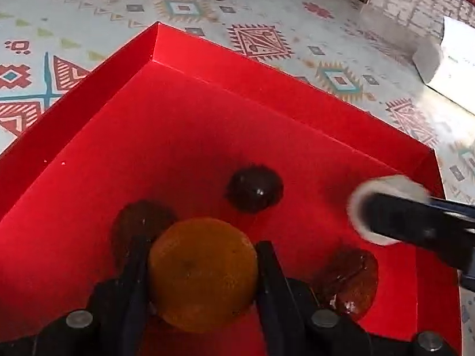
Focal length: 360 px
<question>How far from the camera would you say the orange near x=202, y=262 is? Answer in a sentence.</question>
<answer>The depth is 9.8 centimeters.</answer>
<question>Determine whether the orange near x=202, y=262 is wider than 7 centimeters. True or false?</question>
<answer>False.</answer>
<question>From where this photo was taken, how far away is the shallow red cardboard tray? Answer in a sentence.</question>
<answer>Its depth is about 23.3 centimeters.</answer>
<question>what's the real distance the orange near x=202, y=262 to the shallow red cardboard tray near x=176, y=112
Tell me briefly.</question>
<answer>Around 14.9 centimeters.</answer>
